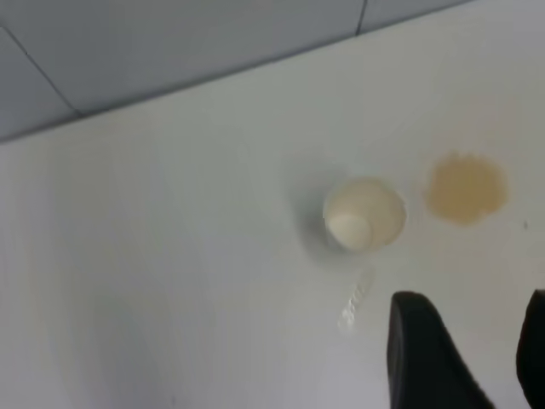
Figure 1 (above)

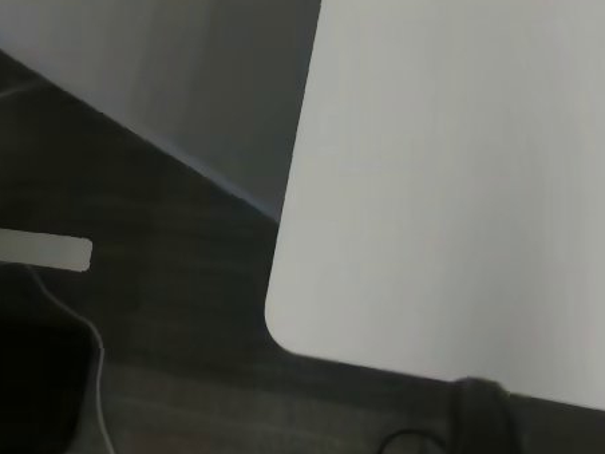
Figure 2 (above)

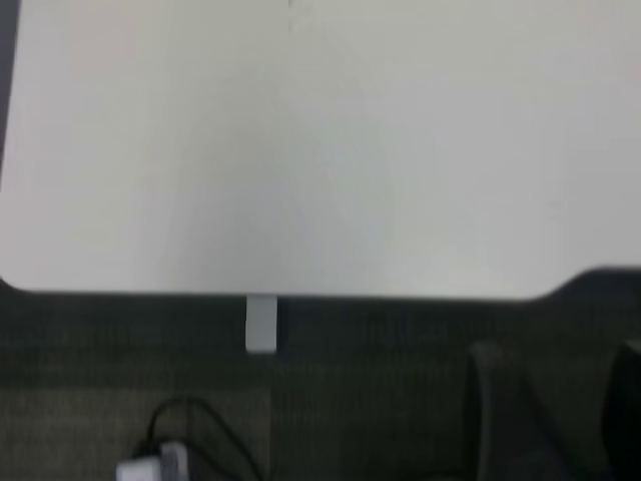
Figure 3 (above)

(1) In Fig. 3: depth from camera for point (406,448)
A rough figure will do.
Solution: 1306 millimeters
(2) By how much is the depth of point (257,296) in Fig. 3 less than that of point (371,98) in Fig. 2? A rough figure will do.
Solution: 108 millimeters
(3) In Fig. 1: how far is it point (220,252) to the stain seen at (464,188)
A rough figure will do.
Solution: 327 millimeters
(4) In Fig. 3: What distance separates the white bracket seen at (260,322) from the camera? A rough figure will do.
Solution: 1340 millimeters
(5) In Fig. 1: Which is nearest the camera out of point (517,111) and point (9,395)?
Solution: Point (9,395)
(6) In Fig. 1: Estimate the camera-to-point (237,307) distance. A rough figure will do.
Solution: 638 millimeters
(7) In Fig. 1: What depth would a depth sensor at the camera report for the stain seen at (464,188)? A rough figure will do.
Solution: 683 millimeters
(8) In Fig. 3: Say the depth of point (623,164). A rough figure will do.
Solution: 473 millimeters
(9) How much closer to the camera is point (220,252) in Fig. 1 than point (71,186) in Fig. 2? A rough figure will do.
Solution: 1166 millimeters
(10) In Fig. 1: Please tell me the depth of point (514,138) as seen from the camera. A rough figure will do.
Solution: 704 millimeters
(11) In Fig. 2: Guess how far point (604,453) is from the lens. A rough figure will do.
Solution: 1311 millimeters
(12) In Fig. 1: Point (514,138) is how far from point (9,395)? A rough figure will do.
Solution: 706 millimeters
